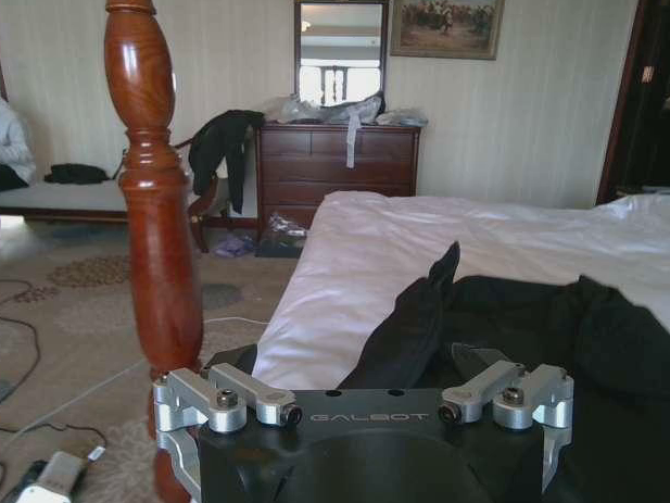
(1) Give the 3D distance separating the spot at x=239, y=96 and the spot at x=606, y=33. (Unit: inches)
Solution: 112.5 in
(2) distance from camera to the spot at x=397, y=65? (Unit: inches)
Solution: 131.8 in
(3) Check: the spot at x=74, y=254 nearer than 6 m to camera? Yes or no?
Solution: yes
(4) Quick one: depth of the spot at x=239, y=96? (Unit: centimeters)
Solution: 345.0 cm
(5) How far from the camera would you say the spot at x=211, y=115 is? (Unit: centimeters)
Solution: 349.8 cm
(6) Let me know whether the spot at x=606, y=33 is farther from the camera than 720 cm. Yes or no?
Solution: no
